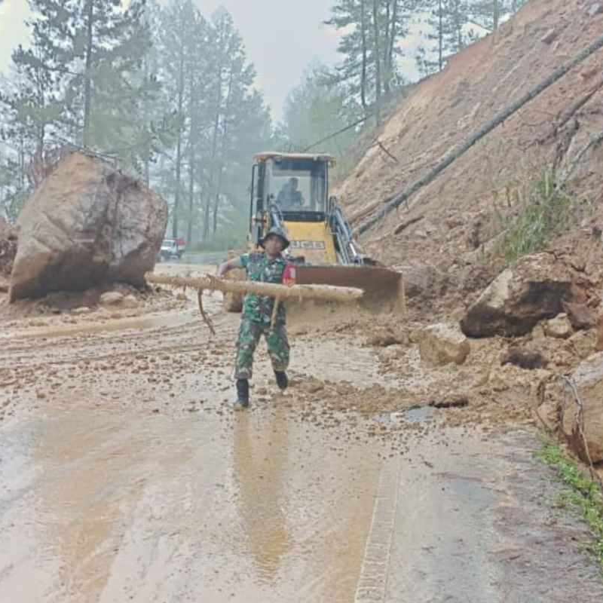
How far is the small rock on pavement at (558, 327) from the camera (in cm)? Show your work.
Opposite edges: (543, 329), (573, 329)
True size ~ 33.7 cm
Apparent size = 573 - 543 = 30 px
Focal length ~ 800 px
Distance from the camera = focal length * true size / apparent size = 800 * 33.7 / 30 = 898.7 cm
